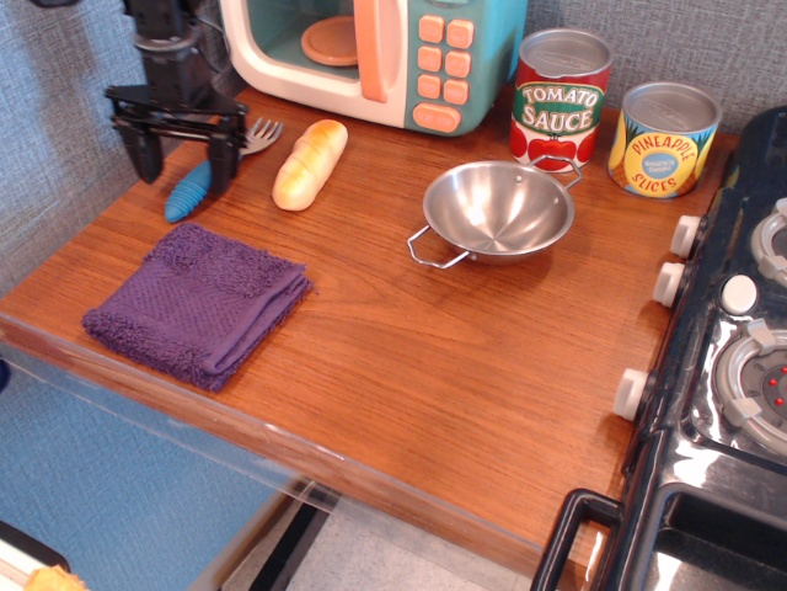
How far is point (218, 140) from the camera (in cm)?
51.0
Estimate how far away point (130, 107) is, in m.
0.523
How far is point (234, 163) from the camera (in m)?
0.549
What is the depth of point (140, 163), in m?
0.537
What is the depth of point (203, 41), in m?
0.509
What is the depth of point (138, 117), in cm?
52.6
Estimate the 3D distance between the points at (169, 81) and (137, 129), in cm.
4.9
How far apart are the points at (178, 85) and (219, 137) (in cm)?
4.2
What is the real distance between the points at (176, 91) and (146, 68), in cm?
2.3
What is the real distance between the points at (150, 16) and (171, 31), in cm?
1.4
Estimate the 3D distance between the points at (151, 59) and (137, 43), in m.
0.014
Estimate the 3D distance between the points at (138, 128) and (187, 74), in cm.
5.9
